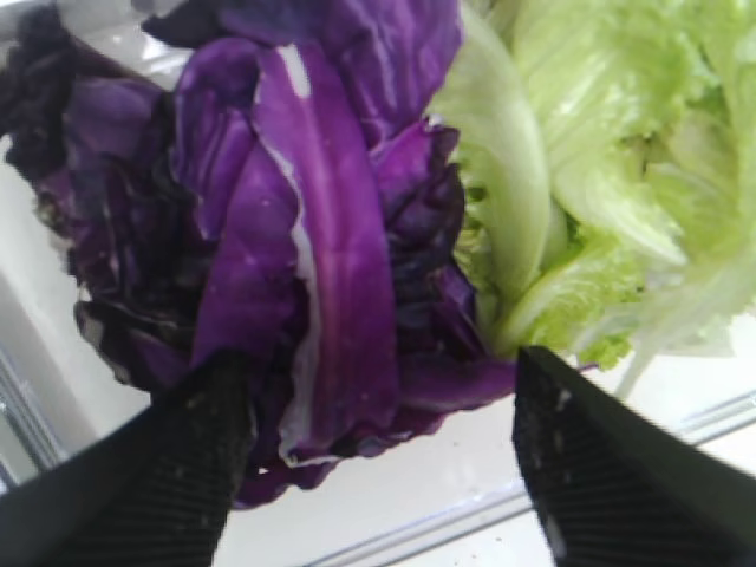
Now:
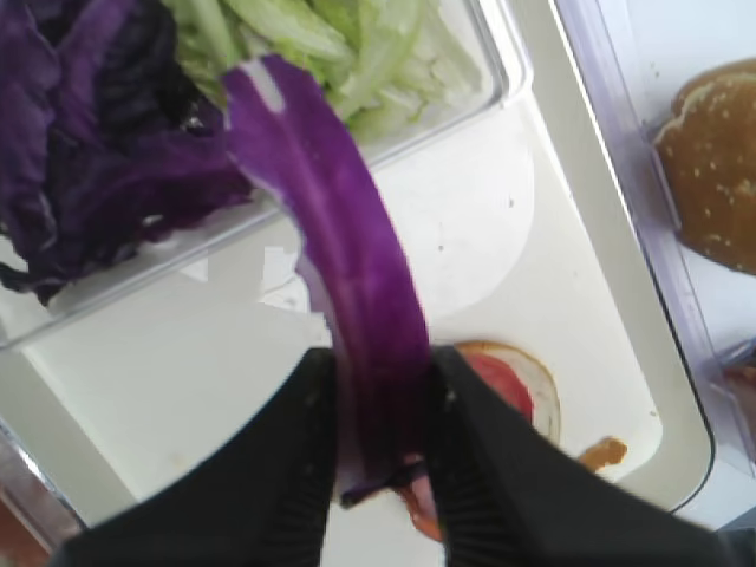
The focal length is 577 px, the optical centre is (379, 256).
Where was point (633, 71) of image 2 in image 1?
out of view
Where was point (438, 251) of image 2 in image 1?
hidden
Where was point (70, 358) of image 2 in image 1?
hidden
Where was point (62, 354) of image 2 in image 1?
hidden
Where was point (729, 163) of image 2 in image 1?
out of view
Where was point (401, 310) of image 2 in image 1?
moved
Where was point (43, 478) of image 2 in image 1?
out of view
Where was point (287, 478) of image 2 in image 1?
on the gripper
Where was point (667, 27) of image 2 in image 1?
out of view
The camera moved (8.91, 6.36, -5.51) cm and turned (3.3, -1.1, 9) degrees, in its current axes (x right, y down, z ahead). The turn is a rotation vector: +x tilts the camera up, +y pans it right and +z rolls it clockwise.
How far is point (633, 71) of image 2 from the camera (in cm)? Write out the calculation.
Same point in image 1: out of view, so can't triangulate
Depth by eye ~ 24.9 cm
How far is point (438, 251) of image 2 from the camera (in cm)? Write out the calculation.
Same point in image 1: hidden, so can't triangulate
Depth by eye ~ 25.5 cm
